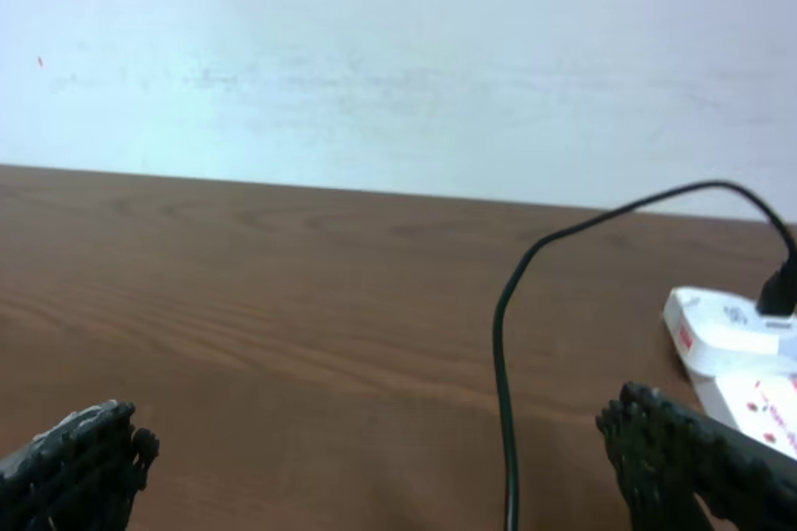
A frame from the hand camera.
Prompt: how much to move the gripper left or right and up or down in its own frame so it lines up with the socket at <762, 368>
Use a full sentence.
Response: The sideways and vertical offset from the gripper's axis to the socket at <762, 368> is 24.5 centimetres to the right and 10.6 centimetres down.

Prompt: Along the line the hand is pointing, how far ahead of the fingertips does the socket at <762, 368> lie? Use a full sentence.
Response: In the pointing direction, the distance still to close between the jaws and the socket at <762, 368> is 16.5 centimetres.

